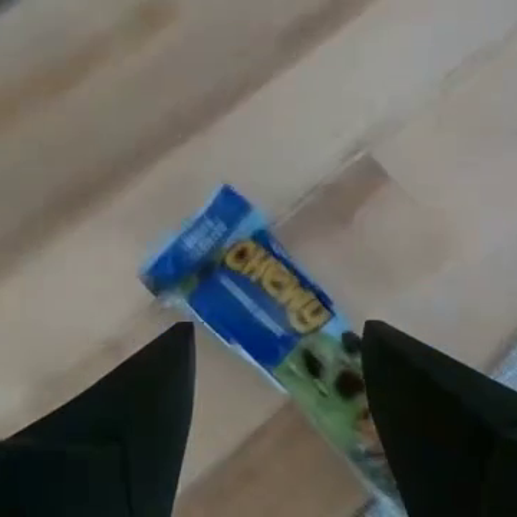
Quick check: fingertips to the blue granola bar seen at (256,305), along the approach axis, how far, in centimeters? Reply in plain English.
The forward distance from the fingertips along the approach axis to the blue granola bar seen at (256,305) is 1.8 cm.
